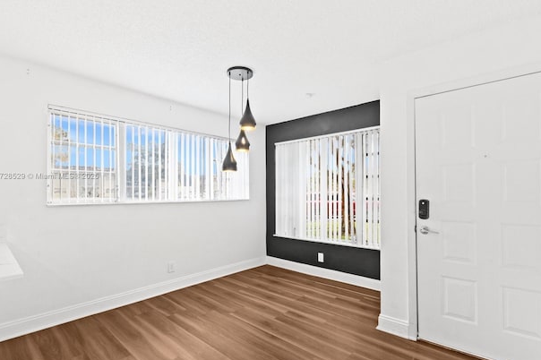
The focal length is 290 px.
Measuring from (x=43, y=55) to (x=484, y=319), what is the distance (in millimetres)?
4367

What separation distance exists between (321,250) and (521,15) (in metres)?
3.46

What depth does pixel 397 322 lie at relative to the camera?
8.64 ft

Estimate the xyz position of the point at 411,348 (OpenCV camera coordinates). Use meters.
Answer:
(1.17, 1.40, 2.40)

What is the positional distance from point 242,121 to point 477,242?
2.21 meters

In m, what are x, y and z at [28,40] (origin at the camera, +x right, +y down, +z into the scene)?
(-1.99, -1.14, 2.33)

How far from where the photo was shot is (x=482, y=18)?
206 centimetres

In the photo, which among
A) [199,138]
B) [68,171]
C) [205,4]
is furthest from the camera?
[199,138]

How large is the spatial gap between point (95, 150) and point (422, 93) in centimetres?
342

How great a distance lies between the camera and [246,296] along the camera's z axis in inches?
141

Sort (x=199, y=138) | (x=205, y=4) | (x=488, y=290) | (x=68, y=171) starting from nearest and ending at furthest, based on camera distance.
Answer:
(x=205, y=4) < (x=488, y=290) < (x=68, y=171) < (x=199, y=138)

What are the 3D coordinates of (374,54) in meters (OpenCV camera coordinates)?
(0.95, -1.15, 2.60)

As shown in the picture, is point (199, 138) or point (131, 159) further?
point (199, 138)

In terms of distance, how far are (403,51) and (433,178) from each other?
1.17m

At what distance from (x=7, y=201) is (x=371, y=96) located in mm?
4055

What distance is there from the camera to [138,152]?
3.58 m

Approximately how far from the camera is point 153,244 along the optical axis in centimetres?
366

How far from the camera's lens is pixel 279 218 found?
16.5 ft

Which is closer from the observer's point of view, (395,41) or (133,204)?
(395,41)

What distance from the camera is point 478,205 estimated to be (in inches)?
90.2

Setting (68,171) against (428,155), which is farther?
(68,171)

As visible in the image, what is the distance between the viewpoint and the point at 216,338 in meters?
2.58

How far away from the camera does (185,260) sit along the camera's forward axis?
401 cm
